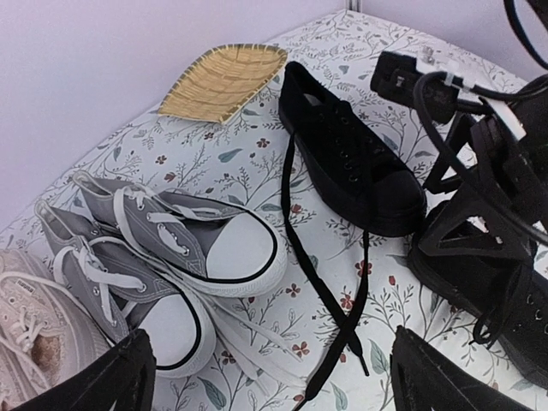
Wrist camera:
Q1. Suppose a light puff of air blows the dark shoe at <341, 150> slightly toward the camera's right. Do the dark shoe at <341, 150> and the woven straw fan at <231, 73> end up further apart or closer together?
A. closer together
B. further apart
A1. B. further apart

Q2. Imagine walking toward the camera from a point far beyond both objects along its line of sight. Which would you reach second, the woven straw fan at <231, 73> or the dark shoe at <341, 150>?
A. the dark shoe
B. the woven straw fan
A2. A. the dark shoe

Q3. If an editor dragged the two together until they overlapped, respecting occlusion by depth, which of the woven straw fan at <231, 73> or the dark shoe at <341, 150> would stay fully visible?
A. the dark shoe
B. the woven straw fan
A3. A. the dark shoe

